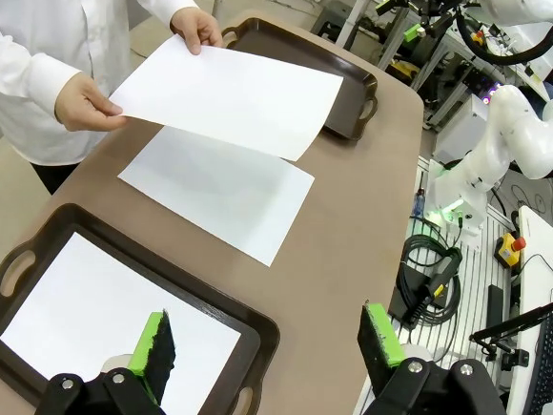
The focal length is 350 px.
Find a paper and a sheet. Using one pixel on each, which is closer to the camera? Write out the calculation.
Paper: pixel (261, 103), depth ≈ 44.6 cm
Sheet: pixel (242, 194), depth ≈ 60.3 cm
Compare the depths: 44.6 < 60.3
Closer to the camera: paper
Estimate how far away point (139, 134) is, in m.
0.612
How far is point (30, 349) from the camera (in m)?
0.392
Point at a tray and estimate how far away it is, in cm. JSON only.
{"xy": [259, 36], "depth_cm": 84.3}
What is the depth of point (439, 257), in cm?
81.0
